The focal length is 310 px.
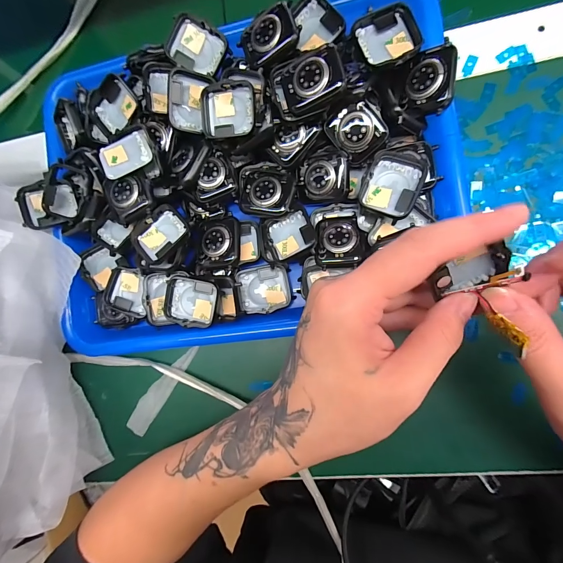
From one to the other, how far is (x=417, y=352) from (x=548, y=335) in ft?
0.193

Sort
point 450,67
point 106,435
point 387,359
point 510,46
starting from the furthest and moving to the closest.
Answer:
point 106,435
point 510,46
point 450,67
point 387,359

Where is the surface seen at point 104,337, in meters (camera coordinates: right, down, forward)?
(-0.156, 0.049, 0.275)

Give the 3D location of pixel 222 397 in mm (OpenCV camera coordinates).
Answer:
(-49, 96, 258)

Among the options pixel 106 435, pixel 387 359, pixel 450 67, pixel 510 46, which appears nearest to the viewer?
pixel 387 359

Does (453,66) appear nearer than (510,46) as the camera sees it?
Yes

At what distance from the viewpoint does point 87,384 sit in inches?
11.36

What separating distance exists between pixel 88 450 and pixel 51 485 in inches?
1.76

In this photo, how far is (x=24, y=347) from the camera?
0.244 meters

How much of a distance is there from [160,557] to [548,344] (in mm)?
262

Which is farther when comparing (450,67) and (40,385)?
(40,385)

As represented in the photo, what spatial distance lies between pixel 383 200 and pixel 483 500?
295mm

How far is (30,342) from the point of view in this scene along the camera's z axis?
249mm

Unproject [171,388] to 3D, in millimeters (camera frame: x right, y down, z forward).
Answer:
(-98, 95, 278)

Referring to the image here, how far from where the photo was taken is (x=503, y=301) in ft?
0.483

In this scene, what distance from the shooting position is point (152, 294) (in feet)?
0.834

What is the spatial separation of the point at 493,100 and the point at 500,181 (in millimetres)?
64

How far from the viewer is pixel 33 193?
0.265m

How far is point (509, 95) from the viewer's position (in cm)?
23.7

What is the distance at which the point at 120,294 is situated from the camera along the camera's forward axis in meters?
0.268

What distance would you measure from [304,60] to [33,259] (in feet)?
0.858

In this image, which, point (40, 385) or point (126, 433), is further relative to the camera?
point (126, 433)

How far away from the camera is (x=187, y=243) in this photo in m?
0.259
